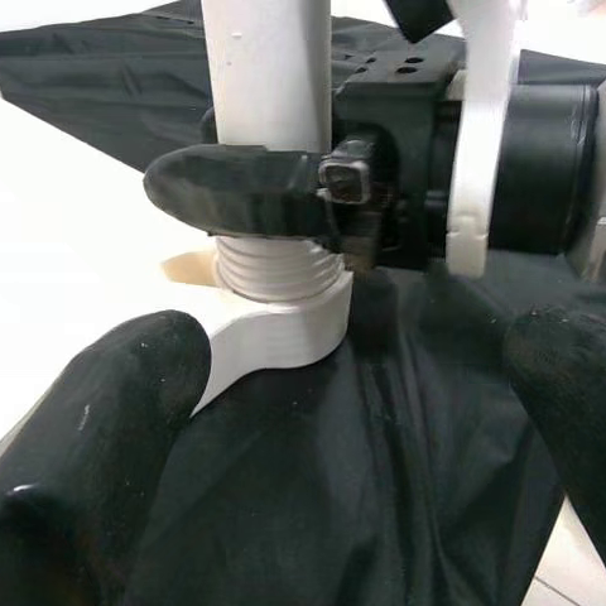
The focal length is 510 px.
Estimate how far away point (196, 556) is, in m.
0.15
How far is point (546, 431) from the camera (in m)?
0.09
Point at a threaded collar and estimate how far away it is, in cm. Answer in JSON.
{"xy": [275, 272], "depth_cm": 17.8}
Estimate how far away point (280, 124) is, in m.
0.14
